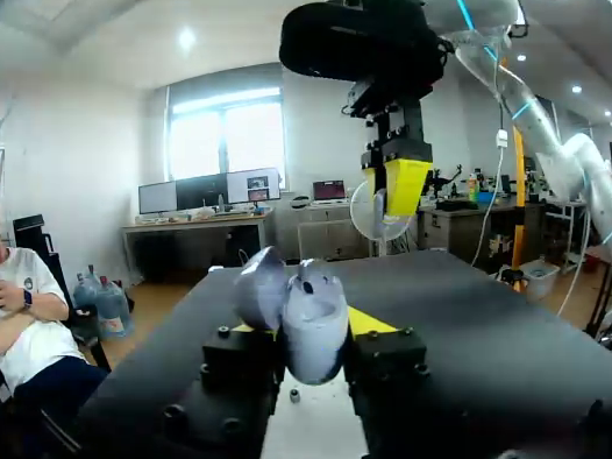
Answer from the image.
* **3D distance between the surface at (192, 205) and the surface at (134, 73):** 1.9 m
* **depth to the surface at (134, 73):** 1.9 m
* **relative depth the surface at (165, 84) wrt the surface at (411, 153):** 2.3 m
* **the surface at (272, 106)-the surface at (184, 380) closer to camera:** the surface at (184, 380)
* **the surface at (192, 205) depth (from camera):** 2.5 m
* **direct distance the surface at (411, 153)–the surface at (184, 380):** 0.3 m
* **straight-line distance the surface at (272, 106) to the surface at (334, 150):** 0.9 m
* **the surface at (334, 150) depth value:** 2.7 m
